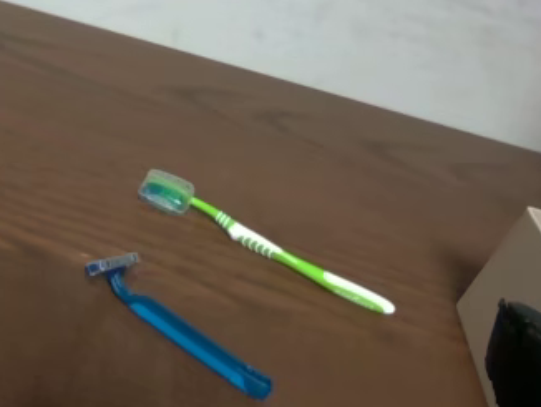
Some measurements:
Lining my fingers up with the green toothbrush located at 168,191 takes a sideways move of four centimetres to the left.
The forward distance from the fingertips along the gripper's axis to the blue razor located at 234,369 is thirteen centimetres.
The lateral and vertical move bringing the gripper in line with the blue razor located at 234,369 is one centimetre to the right and fifteen centimetres down.
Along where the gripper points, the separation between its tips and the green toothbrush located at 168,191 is twenty-five centimetres.
